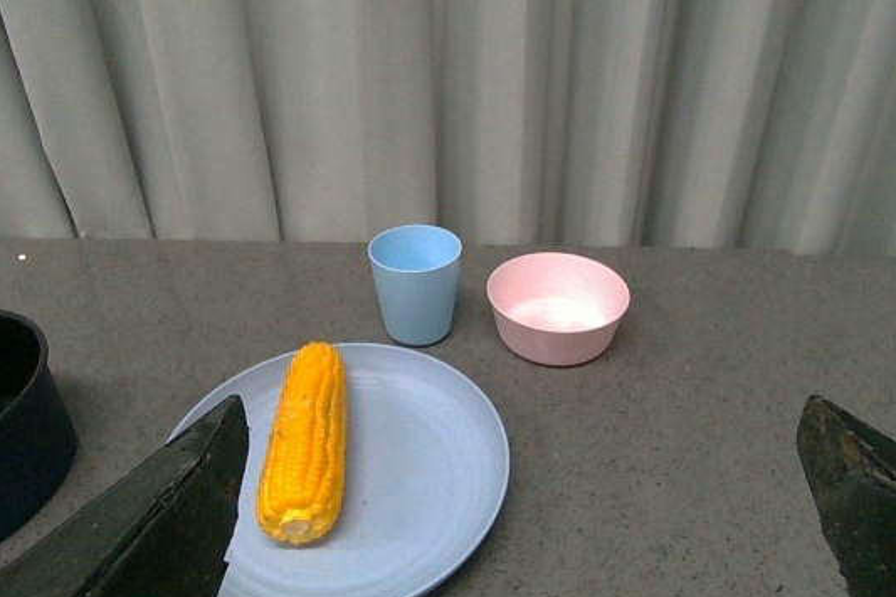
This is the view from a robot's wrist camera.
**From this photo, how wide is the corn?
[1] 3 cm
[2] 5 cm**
[2]

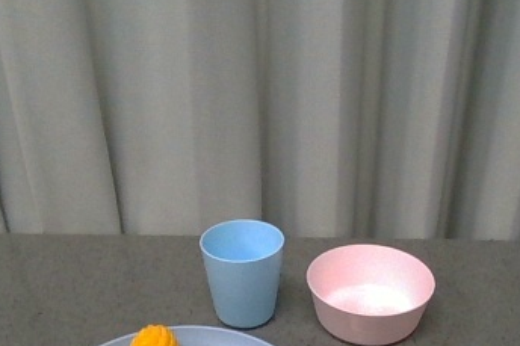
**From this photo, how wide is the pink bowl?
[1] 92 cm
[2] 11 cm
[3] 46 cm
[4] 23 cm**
[2]

